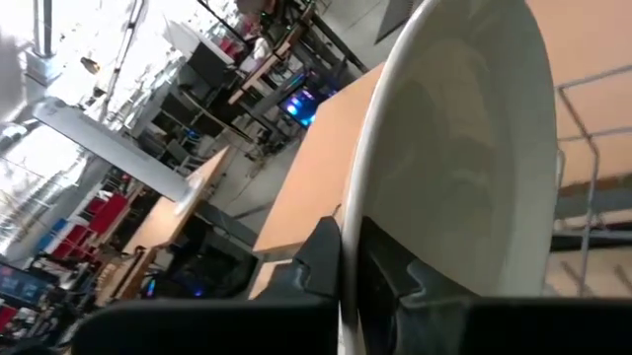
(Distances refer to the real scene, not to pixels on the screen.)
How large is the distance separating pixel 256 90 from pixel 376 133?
3906 mm

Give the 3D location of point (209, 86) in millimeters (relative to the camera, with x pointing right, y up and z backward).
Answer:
(-1272, 1082, -3865)

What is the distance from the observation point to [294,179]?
3.748ft

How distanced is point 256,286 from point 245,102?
3.272m

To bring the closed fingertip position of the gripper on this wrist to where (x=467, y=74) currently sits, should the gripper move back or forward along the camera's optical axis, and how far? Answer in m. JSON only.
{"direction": "forward", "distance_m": 0.043}

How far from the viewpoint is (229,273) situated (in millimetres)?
2615

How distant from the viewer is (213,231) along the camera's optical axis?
269.0 cm

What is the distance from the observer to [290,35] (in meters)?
3.076

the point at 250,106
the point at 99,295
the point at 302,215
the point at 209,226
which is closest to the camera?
the point at 302,215

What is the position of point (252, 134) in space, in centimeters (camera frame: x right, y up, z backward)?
(-91.0, 59.6, -465.2)

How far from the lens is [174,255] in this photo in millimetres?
2640

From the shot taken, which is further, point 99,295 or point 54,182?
point 54,182

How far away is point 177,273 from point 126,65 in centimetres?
317.8

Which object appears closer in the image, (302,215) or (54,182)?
(302,215)

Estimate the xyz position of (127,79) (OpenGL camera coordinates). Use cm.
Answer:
(-252.2, 129.9, -428.5)

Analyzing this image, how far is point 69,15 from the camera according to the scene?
3756mm

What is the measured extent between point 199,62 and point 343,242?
13.560 feet

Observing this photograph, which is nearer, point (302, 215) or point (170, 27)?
point (302, 215)

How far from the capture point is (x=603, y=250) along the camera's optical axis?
352 mm

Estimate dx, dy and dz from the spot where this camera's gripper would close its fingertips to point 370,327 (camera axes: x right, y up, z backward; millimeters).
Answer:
(3, -19, 30)

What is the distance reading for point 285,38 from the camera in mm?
3127

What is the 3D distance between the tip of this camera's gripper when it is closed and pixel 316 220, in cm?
75.3

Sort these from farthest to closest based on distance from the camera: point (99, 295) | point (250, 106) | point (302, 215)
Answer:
point (250, 106)
point (99, 295)
point (302, 215)

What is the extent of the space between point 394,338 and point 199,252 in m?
2.675

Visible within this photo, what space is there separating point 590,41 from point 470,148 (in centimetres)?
58.0

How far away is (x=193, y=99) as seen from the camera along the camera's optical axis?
12.780 feet

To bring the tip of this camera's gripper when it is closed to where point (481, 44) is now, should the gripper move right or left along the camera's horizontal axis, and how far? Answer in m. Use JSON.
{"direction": "right", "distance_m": 0.067}
